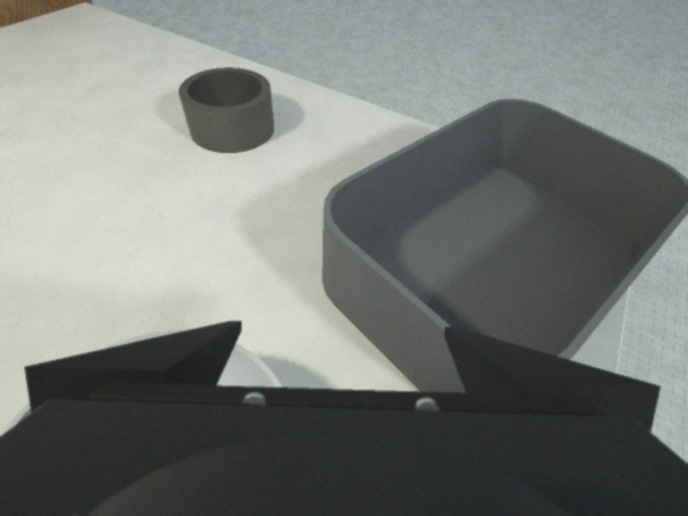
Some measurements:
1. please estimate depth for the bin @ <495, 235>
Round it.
about 14 inches
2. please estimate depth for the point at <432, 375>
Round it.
about 9 inches
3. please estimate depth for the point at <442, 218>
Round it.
about 14 inches
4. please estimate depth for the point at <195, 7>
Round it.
about 90 inches
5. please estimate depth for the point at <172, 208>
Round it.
about 14 inches
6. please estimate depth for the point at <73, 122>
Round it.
about 17 inches
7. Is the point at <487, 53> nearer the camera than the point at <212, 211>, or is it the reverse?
the point at <212, 211>
